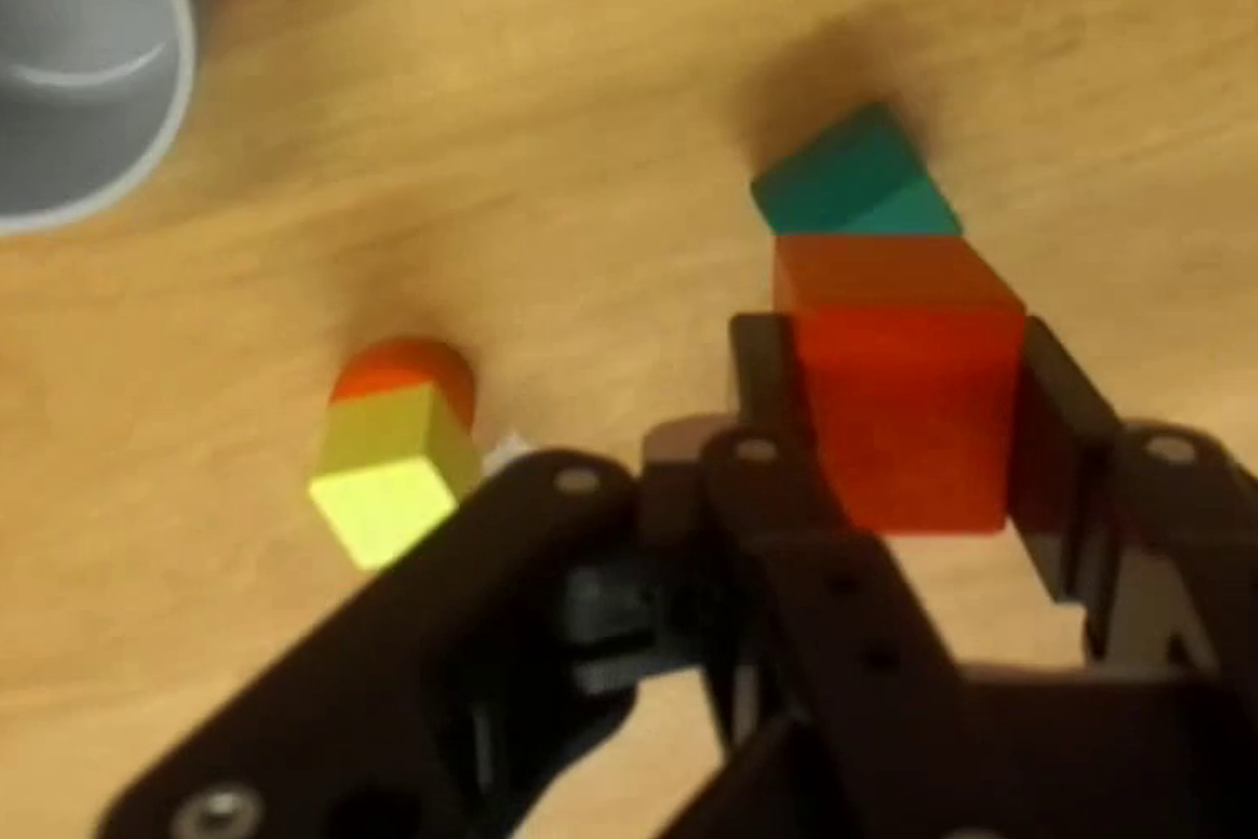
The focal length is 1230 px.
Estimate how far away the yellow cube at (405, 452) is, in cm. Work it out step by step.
True span ≈ 3.9 cm
Edge pixels: (320, 511), (456, 417)
Span in the image = √((456 − 320)² + (511 − 417)²) = 165 px
Depth = focal length × true span ÷ span in the image = 1230 × 3.9 ÷ 165 = 29.1 cm
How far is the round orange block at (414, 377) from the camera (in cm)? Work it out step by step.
True span ≈ 3.4 cm
Edge pixels: (347, 364), (474, 389)
Span in the image = √((474 − 347)² + (389 − 364)²) = 129 px
Depth = focal length × true span ÷ span in the image = 1230 × 3.4 ÷ 129 = 32.4 cm
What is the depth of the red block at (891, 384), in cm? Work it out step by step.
True span ≈ 2.7 cm
Edge pixels: (804, 383), (1016, 386)
Span in the image = √((1016 − 804)² + (386 − 383)²) = 212 px
Depth = focal length × true span ÷ span in the image = 1230 × 2.7 ÷ 212 = 15.7 cm
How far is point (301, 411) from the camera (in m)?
0.335
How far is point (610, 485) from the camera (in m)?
0.119
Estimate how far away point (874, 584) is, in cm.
9.7
